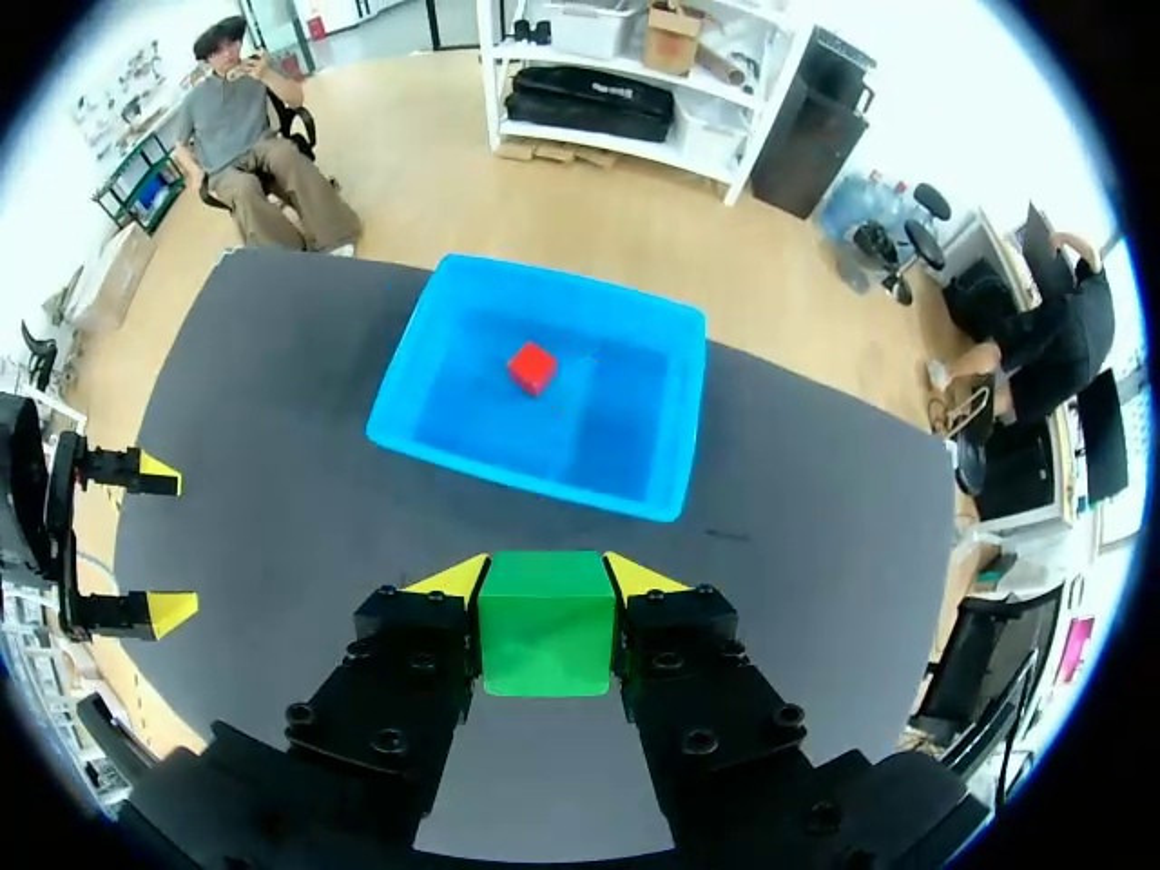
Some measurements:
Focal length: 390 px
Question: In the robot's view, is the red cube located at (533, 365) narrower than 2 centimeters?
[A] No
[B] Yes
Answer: [A] No

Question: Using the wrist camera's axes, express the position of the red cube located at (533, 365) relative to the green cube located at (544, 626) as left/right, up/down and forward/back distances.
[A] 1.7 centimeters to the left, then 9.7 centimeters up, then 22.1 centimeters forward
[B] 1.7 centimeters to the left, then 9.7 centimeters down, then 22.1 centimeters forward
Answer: [A] 1.7 centimeters to the left, then 9.7 centimeters up, then 22.1 centimeters forward

